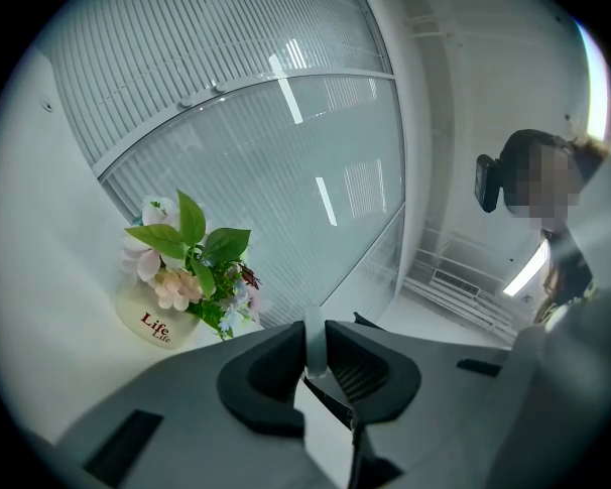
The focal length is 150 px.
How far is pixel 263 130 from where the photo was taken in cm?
40.2

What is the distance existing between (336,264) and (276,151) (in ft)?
2.25

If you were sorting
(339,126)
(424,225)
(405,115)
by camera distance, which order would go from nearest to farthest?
(339,126) < (405,115) < (424,225)

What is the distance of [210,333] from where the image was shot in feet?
0.93

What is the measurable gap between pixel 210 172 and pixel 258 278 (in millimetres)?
410

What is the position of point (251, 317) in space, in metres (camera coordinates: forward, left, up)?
(0.223, 0.086, -0.115)

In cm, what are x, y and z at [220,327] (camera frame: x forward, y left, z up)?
(15.5, 10.2, -9.8)

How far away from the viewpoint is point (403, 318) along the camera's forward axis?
258.0cm

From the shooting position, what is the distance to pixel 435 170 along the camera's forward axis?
1.70 m

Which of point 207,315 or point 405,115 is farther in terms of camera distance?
point 405,115

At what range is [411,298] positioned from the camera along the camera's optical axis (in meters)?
2.79

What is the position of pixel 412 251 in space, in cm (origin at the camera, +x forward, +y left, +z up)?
(242.7, -195.6, -12.8)

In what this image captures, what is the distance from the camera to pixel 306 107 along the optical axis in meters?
0.45

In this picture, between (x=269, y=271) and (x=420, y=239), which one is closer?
(x=269, y=271)

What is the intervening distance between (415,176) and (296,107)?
150.9 cm

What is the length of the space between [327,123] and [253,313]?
0.70m

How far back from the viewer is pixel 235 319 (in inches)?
7.04

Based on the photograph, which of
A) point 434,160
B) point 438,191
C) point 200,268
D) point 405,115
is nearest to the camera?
point 200,268

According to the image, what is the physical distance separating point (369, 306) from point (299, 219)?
1.67 metres

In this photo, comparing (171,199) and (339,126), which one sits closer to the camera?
(171,199)

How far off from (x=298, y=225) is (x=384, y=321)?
10.028ft

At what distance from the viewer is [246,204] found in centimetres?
46.1

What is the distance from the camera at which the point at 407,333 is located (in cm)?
236.2
